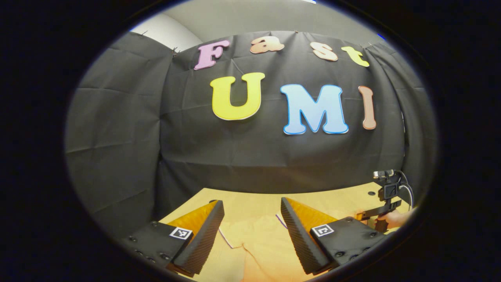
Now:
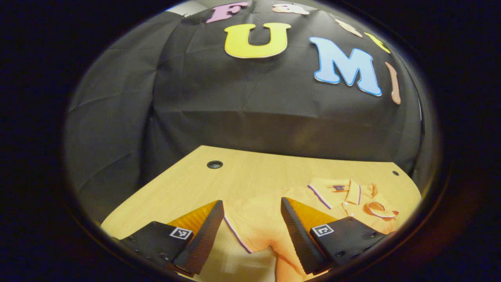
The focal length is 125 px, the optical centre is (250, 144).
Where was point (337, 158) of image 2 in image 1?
[311, 191]
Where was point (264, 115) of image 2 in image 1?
[247, 167]
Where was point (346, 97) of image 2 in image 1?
[312, 143]
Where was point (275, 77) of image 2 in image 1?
[252, 137]
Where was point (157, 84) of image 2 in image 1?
[163, 136]
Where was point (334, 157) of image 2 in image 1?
[308, 191]
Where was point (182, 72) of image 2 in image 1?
[183, 129]
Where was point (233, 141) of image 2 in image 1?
[227, 186]
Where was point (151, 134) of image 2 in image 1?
[162, 176]
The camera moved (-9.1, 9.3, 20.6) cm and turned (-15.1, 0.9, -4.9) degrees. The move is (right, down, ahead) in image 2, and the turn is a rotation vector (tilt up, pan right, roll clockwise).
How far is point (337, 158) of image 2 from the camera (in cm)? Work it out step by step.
In image 1: (311, 191)
Lens distortion: too large to triangulate
Estimated depth ≈ 49.4 cm
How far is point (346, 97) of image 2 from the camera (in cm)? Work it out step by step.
In image 1: (312, 143)
Lens distortion: too large to triangulate
Estimated depth ≈ 38.6 cm
